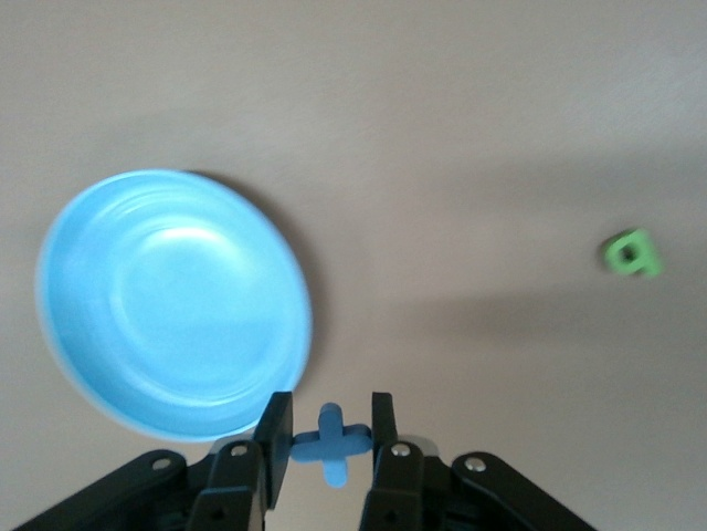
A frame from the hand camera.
Point to a blue plate, then give the depth in cm.
(171, 304), 31.7cm
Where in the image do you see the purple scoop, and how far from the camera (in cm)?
I can't tell, because I don't see any purple scoop.
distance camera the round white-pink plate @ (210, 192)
I can't see the round white-pink plate here.
